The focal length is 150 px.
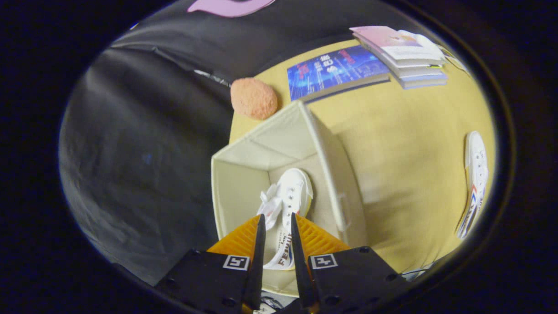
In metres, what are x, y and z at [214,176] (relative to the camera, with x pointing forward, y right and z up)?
(0.230, -0.108, -0.037)

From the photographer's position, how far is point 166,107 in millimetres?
436

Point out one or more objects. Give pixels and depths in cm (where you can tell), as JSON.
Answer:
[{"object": "yellow table", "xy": [409, 141]}, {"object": "open storage box", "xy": [325, 154], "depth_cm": 12.8}, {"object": "blue book", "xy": [334, 72], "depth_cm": 28.8}, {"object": "fuzzy orange ball", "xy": [253, 98], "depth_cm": 35.9}, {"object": "white shoe", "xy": [289, 198], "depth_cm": 26.6}]

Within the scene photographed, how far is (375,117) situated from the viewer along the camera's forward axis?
249mm

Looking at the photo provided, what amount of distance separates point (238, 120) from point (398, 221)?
594 millimetres

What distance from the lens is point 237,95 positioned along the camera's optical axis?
0.38 metres

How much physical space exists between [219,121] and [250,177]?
457mm

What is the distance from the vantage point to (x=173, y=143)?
0.47m

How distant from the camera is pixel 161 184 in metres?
0.41

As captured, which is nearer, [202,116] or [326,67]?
[326,67]

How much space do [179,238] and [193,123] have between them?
533 millimetres

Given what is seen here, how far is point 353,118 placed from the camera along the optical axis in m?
0.28

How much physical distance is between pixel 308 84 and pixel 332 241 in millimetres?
362

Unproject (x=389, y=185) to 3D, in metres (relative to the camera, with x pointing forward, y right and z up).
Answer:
(0.210, 0.198, -0.057)

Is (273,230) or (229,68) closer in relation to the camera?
(273,230)

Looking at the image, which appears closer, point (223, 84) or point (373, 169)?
point (373, 169)

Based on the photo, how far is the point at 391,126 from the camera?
22.5 centimetres

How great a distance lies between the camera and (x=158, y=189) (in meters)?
0.40
